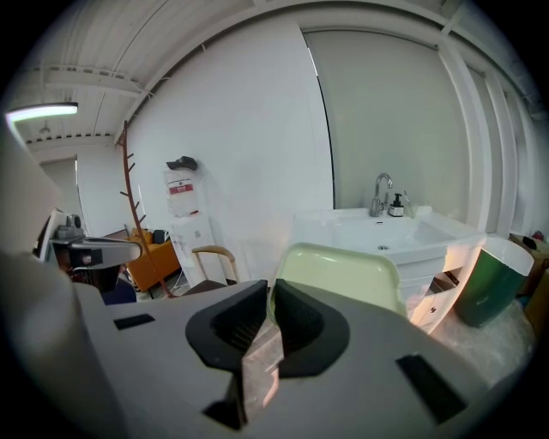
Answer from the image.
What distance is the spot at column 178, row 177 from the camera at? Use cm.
88.4
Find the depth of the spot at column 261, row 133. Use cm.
80.6
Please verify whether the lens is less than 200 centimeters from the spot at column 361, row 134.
Yes.
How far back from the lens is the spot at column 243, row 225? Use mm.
1044
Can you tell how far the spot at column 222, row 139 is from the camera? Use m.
0.897
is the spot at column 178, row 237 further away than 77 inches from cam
No.
